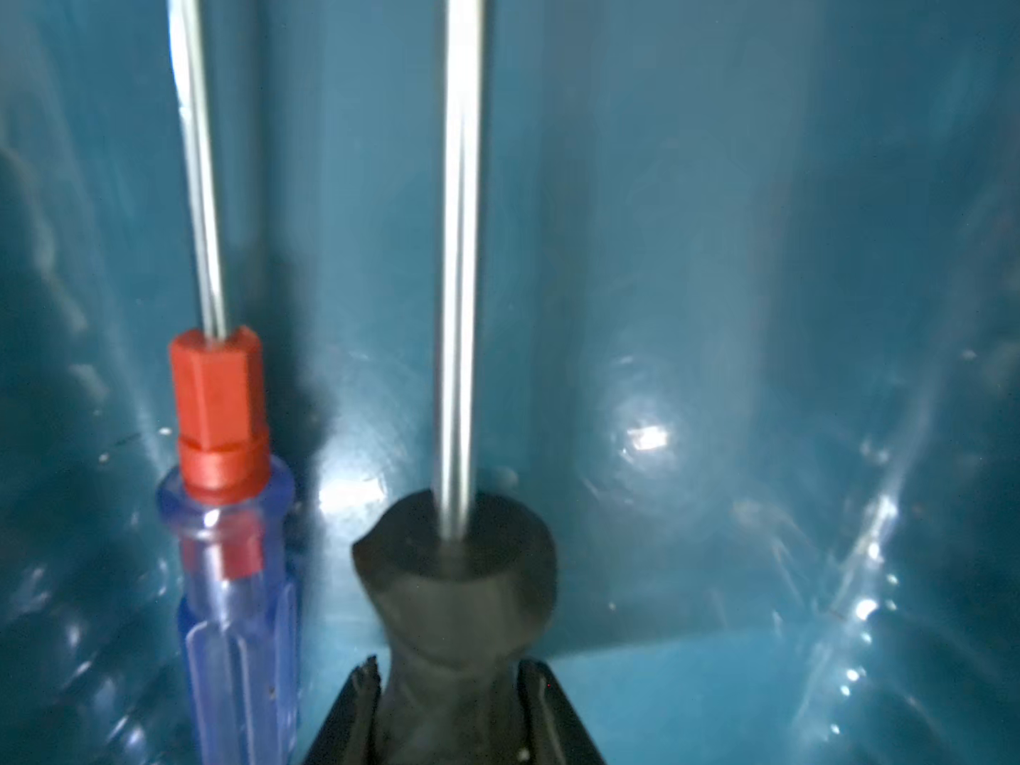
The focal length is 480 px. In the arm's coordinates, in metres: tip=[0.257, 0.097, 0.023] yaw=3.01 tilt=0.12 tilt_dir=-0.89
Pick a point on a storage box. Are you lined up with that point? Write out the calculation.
Storage box: at (801, 371)
Where the gripper would land: (451, 643)
Gap right in the image ≈ 0.056 m
Gap up in the image ≈ 0.061 m
Image right, in the arm's axes = (cos(yaw), sin(yaw)) = (cos(3.01), sin(3.01)) = (-0.991, 0.131)
Image up, in the arm's axes = (-sin(yaw), cos(yaw)) = (-0.131, -0.991)
Move = gap right * image right + gap up * image up = 0.056 * (-0.991, 0.131) + 0.061 * (-0.131, -0.991) = (-0.063, -0.053) m
Goal = tip + move = (0.257, 0.097) + (-0.063, -0.053) = (0.194, 0.044) m
Distance to move = sqrt((-0.063)^2 + (-0.053)^2) = 0.082 m
Lined up (within 0.02 m)? 0.082 >= 0.02, so no
